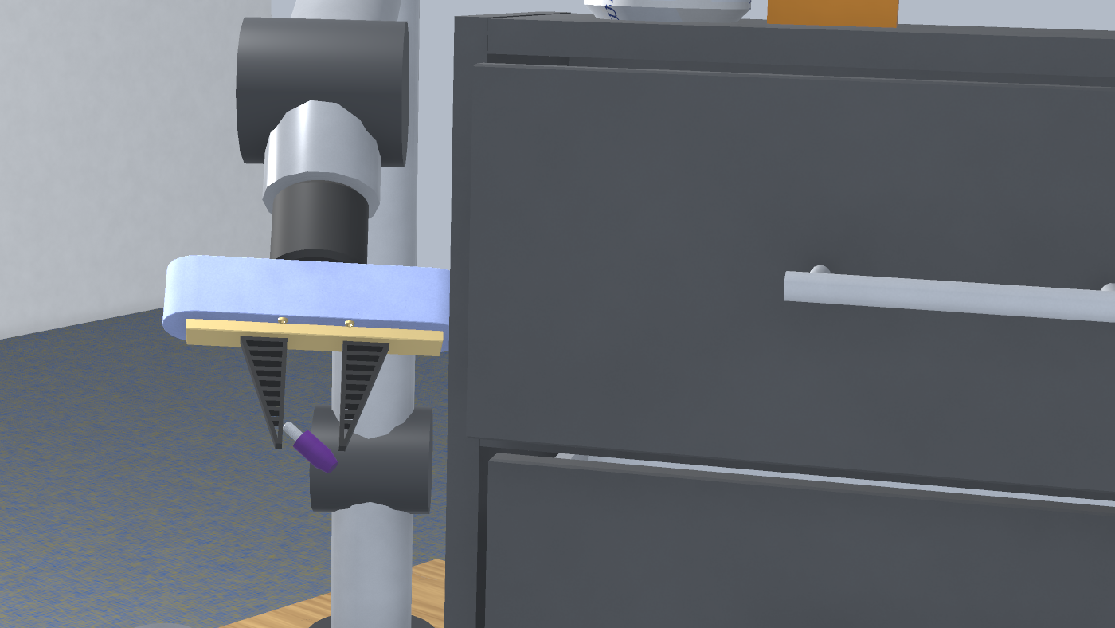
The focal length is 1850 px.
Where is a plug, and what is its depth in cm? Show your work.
Position in the image: (311, 448)
Edges: (284, 424), (333, 468)
Span in the image = sqrt((333 - 284)^2 + (468 - 424)^2) = 66 px
Actual span ≈ 3.4 cm
Distance from the camera = focal length * actual span / span in the image = 1850 * 3.4 / 66 = 95.3 cm
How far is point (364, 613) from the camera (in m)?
1.40
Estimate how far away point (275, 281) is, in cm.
94.7
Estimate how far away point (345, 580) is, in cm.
140.1
